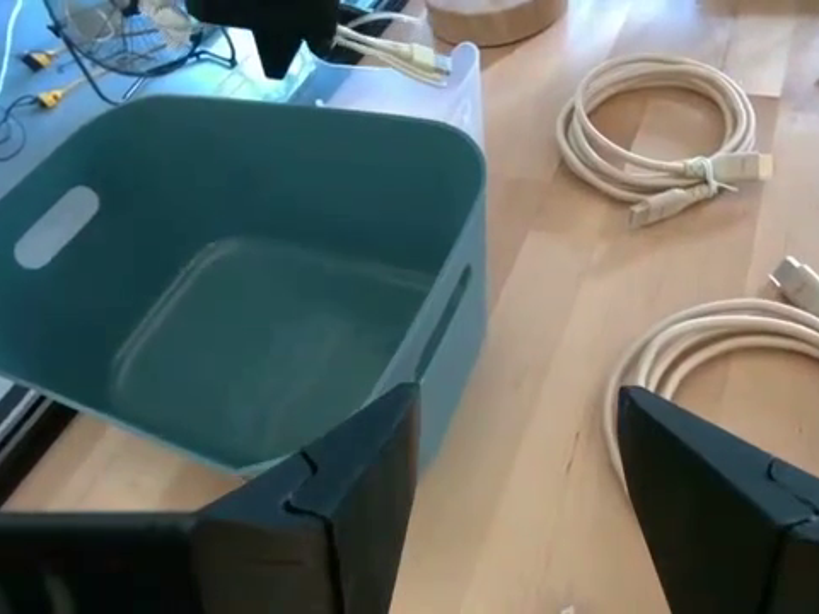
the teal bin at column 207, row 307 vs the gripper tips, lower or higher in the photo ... higher
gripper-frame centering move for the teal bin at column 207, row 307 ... left 19.4 cm, down 7.5 cm
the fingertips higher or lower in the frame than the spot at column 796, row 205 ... lower
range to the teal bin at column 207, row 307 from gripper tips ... 34.1 cm
